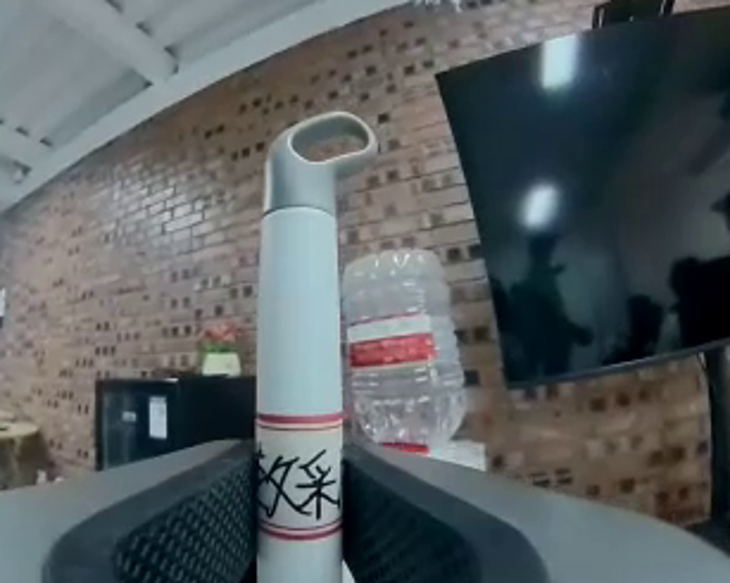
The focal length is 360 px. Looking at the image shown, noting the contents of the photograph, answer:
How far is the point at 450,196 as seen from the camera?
3.852ft

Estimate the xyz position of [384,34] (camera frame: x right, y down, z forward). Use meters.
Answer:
(0.115, -1.112, 1.353)

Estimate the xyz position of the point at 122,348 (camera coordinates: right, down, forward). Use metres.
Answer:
(-1.175, 0.307, 1.525)

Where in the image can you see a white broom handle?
(300, 365)

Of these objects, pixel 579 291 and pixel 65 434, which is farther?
pixel 65 434

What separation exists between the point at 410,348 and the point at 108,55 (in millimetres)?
2549

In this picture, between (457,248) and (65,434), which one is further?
(65,434)

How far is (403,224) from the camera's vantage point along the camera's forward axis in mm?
1208

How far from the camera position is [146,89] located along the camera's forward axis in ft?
6.579

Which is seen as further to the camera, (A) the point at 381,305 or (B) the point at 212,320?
(B) the point at 212,320

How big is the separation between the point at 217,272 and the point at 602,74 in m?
1.437

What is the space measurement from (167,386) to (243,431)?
32.7cm

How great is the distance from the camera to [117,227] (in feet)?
5.504

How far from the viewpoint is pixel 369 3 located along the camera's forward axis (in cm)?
140.8

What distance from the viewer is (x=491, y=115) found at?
2.475ft

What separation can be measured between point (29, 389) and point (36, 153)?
205.9 cm

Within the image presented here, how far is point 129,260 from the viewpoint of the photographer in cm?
159.9

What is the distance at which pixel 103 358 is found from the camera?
5.135ft
